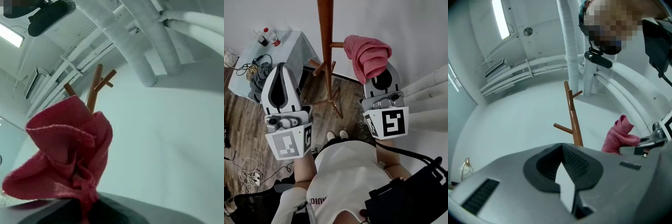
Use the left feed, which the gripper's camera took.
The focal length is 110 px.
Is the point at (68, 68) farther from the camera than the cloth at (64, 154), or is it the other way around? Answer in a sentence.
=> The point at (68, 68) is further away.
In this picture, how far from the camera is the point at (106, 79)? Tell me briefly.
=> 35 centimeters, roughly.
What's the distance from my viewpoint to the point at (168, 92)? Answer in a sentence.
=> It's 71 centimeters away.
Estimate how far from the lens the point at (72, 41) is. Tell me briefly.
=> Roughly 176 centimeters.
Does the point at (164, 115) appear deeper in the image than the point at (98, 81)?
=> Yes
